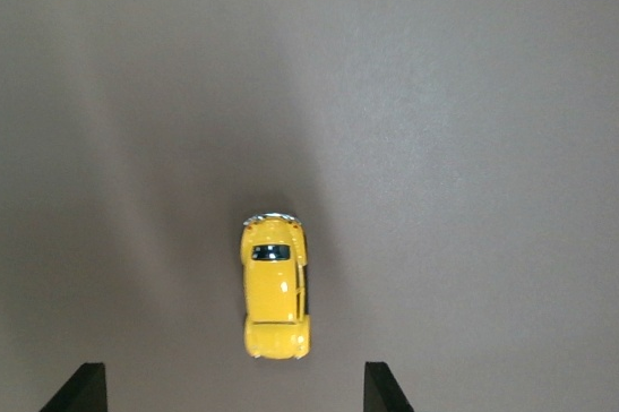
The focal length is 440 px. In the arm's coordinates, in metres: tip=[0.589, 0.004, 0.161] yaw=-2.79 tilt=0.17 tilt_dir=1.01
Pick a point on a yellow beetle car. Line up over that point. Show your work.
Yellow beetle car: pixel (274, 257)
Spot straight below the gripper: (274, 261)
Offset right in the picture ≈ 0.000 m
Offset up in the picture ≈ 0.002 m
Picture right, in the arm's axes = (cos(yaw), sin(yaw)) = (cos(-2.79), sin(-2.79)) = (-0.939, -0.344)
Picture up, in the arm's axes = (-sin(yaw), cos(yaw)) = (0.344, -0.939)
Move = offset right × picture right + offset up × picture up = 0.000 × (-0.939, -0.344) + 0.002 × (0.344, -0.939) = (0.001, -0.002) m
Goal = tip + move = (0.589, 0.004) + (0.001, -0.002) = (0.590, 0.002) m
Distance to move = √(0.001² + (-0.002)²) = 0.002 m
Lined up before the move (within 0.02 m)? 0.002 < 0.02, so yes
